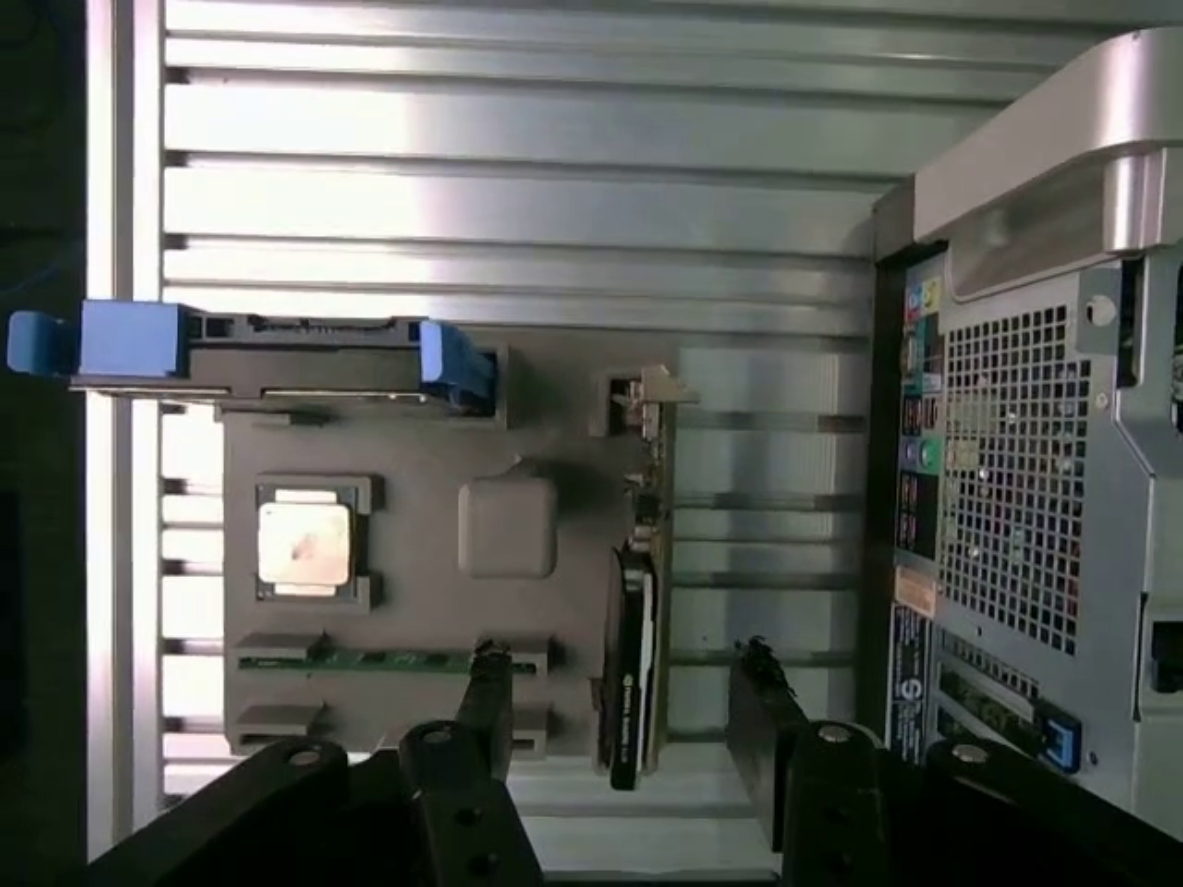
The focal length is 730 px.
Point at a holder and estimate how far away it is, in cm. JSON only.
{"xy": [134, 340], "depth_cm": 19.5}
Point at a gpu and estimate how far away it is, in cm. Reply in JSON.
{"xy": [631, 649], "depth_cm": 28.1}
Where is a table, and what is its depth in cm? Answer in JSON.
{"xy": [518, 183], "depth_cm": 35.3}
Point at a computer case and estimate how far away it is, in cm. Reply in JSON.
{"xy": [1036, 462], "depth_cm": 24.3}
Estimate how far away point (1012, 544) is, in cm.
25.6
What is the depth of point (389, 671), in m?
0.327
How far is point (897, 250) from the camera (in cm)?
32.0
